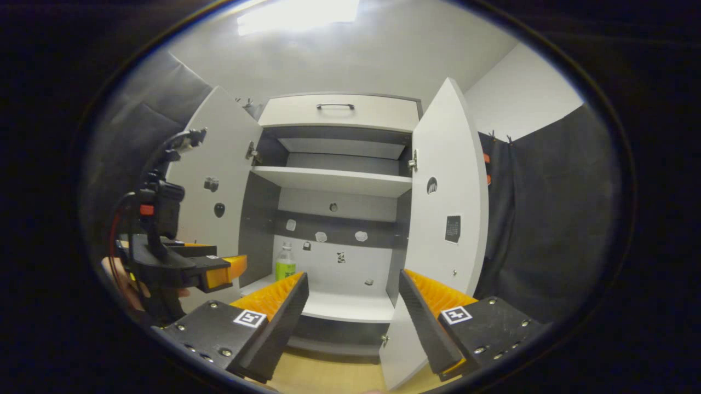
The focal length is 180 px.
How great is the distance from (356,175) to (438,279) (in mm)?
350

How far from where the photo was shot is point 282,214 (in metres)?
0.728

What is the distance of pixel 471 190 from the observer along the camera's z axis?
19.2 centimetres

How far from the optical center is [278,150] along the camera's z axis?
0.643m

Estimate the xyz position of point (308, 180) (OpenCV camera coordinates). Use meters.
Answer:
(-0.142, -0.079, 0.568)

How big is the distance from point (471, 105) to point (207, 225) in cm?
239.4

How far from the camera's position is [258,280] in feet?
1.820

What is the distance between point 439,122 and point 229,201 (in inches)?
20.90

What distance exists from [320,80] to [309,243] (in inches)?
81.11

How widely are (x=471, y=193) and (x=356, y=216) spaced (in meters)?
0.560

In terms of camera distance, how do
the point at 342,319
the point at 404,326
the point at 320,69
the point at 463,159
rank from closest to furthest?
the point at 463,159, the point at 404,326, the point at 342,319, the point at 320,69

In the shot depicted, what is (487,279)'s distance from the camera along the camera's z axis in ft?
2.454

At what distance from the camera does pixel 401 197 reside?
65.7 cm

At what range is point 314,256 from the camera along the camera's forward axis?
27.68 inches

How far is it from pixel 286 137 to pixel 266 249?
1.648 ft

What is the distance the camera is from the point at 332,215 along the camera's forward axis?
28.76 inches

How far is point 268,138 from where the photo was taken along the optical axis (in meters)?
0.543

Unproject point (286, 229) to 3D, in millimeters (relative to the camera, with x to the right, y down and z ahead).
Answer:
(-281, 138, 719)

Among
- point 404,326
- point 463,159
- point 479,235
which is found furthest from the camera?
point 404,326

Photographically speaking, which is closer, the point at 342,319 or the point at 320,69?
the point at 342,319

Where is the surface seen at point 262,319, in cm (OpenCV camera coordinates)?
(-4.5, 6.8, 6.1)

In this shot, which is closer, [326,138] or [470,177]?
[470,177]

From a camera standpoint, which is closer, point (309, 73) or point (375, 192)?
point (375, 192)
